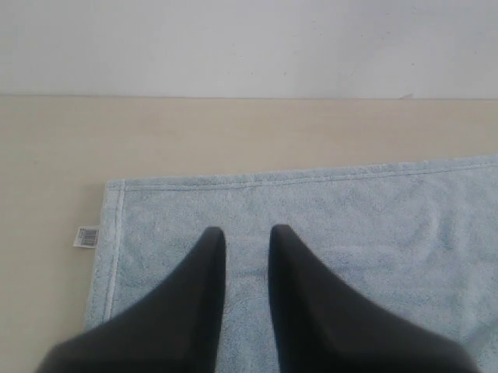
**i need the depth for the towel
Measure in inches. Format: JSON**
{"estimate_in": 17.5}

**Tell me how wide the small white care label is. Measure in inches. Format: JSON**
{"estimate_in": 0.9}

